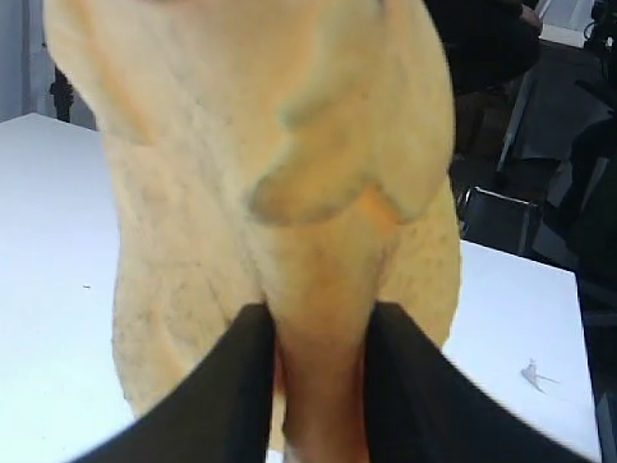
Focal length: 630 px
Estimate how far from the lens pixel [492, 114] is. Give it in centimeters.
346.5
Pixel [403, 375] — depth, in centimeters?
8.7
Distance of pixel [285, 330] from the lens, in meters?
0.105
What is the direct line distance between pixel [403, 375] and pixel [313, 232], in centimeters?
2.7
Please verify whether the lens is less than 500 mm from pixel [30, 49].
Nope.
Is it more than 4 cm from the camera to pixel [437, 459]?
Yep.
